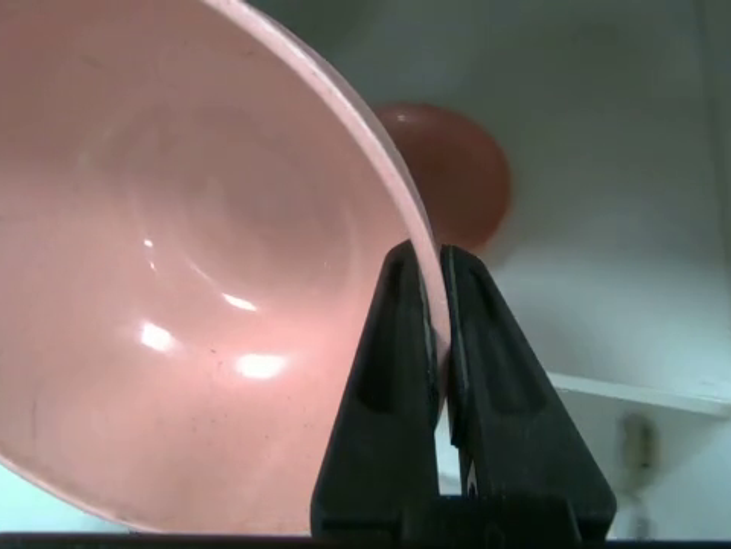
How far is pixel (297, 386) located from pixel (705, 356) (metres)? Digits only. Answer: 0.227
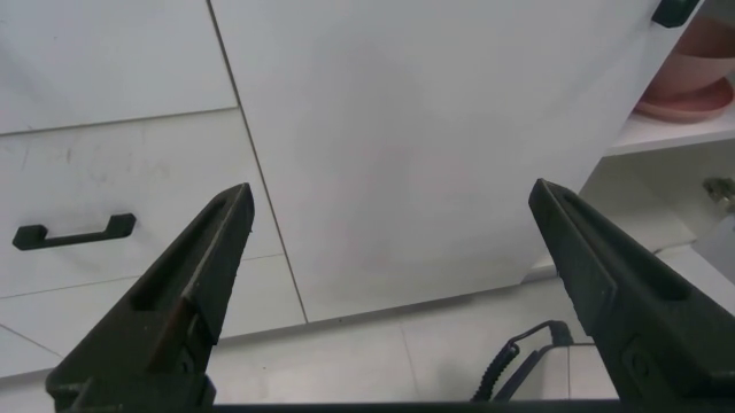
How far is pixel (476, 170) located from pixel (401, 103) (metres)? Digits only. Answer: 0.143
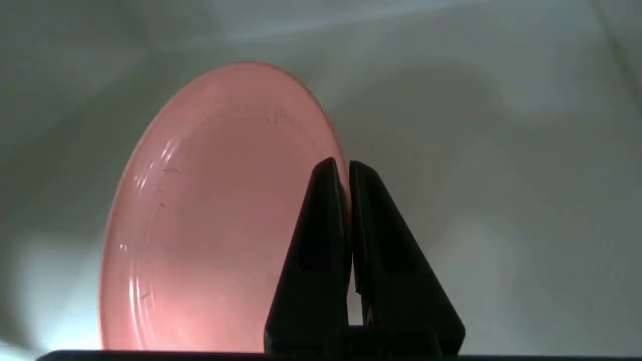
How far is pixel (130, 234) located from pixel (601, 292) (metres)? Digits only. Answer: 0.261
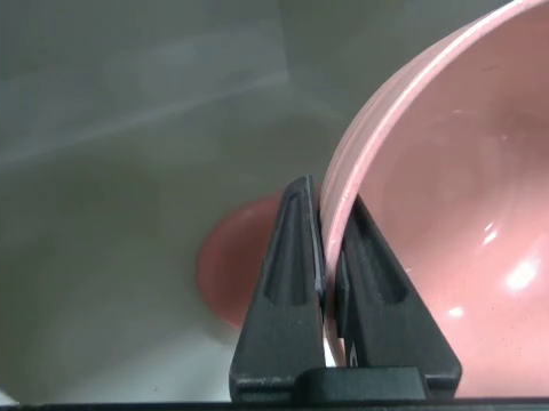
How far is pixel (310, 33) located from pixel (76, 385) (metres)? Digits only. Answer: 0.556
